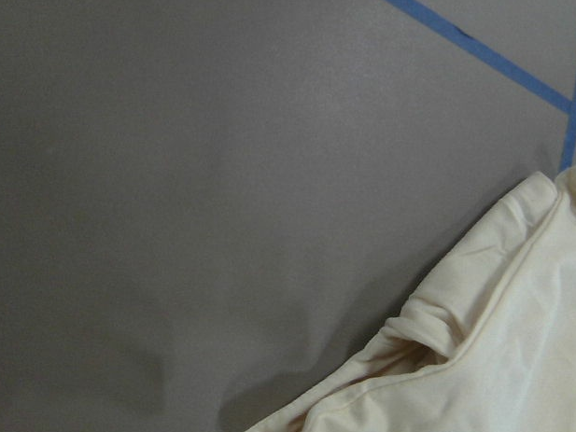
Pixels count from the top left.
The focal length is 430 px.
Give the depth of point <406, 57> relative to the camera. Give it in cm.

22.2 cm

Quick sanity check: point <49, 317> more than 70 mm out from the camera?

yes

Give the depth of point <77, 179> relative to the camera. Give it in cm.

16.3 cm

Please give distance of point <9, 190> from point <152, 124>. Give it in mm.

56 mm

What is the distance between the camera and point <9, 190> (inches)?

6.1 in

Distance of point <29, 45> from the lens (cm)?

15.9 cm

